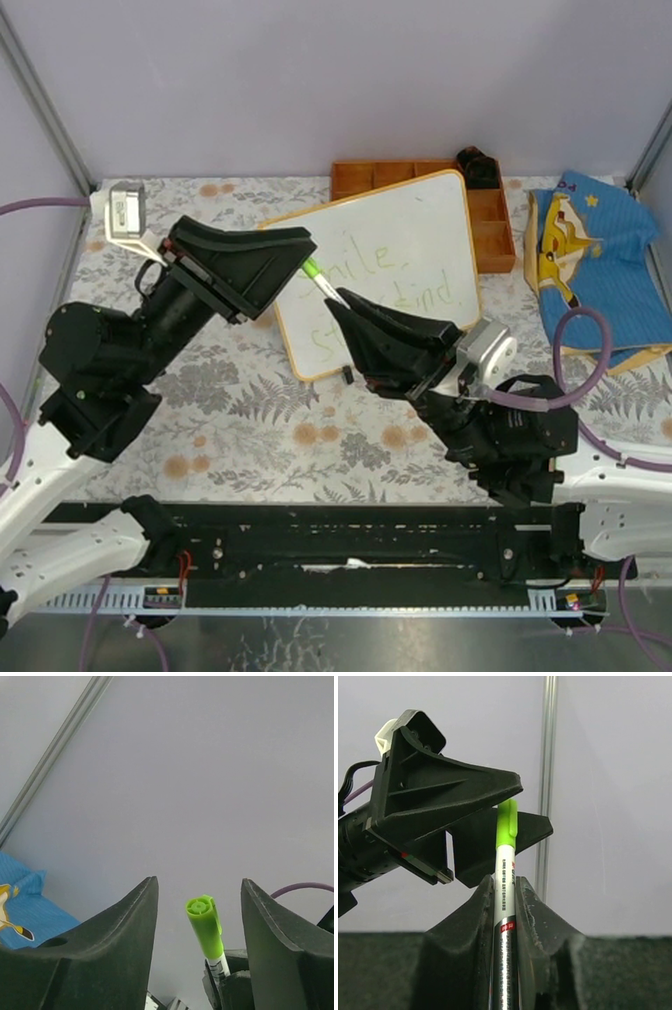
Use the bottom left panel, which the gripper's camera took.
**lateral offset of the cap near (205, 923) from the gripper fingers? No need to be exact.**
right by 2 mm

